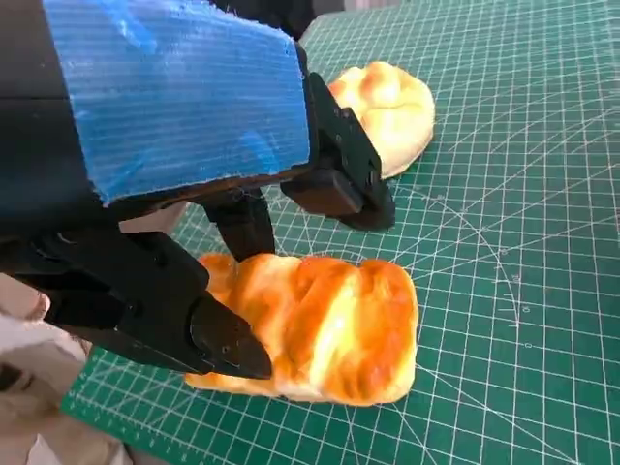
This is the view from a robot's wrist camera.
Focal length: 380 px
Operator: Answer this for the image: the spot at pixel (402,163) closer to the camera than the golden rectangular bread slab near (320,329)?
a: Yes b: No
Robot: b
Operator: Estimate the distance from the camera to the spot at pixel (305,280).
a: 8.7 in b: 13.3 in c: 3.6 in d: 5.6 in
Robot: d
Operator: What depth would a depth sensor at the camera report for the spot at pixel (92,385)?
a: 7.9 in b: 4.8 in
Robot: a
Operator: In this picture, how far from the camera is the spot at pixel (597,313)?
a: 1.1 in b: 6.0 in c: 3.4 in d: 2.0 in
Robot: b
